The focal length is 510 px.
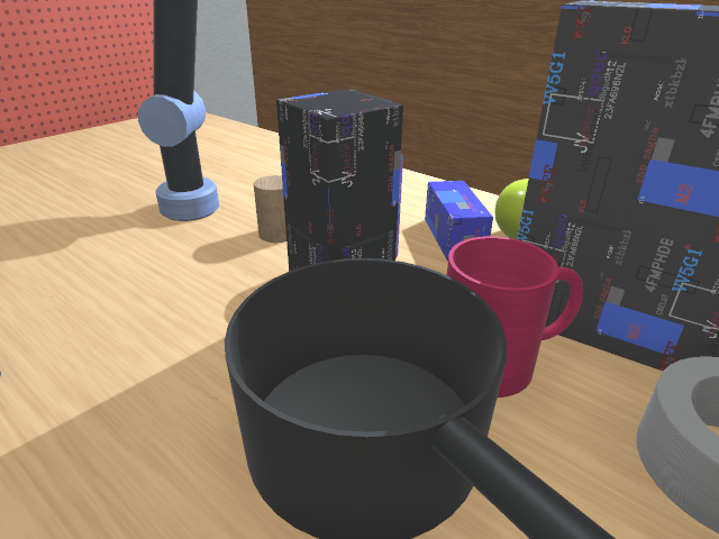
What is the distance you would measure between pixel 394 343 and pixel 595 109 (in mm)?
230

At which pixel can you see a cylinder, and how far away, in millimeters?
(270,209), 582 millimeters

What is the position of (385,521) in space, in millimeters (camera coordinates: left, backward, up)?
(-15, -279, -139)

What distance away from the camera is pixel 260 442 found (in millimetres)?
278

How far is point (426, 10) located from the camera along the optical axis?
92.0 cm

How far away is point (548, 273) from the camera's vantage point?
1.245 ft

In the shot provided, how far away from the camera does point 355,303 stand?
1.317 feet

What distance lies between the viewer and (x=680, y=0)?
0.681m

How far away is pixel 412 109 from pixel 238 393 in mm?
859

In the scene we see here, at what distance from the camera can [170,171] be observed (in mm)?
634

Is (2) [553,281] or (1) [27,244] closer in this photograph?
(2) [553,281]

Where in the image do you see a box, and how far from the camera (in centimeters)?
(455, 213), 55.3 centimeters

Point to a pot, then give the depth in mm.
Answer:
(379,377), 404 mm

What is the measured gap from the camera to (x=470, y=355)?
36.1 cm

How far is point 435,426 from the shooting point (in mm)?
246

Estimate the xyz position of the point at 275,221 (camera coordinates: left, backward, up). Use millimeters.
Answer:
(97, -590, 56)

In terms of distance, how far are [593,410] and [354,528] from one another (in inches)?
8.21

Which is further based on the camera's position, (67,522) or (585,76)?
(585,76)

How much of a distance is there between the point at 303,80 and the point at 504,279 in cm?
92.0

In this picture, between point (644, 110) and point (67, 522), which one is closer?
point (67, 522)
